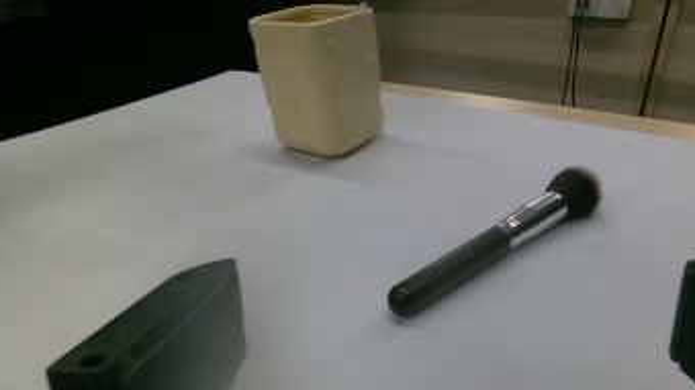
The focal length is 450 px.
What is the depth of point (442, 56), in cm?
160.5
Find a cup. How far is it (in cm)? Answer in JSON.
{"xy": [315, 39], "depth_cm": 32.3}
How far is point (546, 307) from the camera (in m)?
0.225
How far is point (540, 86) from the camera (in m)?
1.489
